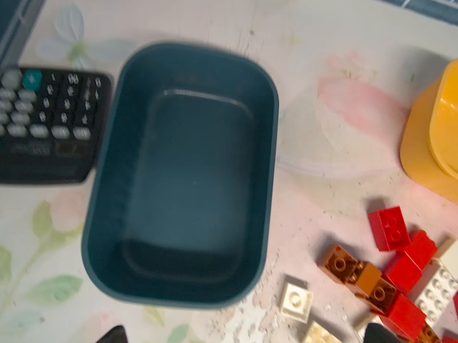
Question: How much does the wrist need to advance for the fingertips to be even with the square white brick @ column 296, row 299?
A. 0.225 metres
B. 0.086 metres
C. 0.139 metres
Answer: C

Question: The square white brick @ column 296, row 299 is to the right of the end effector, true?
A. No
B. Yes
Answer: B

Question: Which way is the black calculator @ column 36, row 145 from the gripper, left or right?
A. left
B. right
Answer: A

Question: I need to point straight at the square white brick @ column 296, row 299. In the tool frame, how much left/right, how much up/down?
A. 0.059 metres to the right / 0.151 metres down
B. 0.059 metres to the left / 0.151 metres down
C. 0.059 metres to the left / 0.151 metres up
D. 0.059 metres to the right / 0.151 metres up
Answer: A

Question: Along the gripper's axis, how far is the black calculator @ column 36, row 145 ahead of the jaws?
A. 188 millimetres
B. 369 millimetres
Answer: A

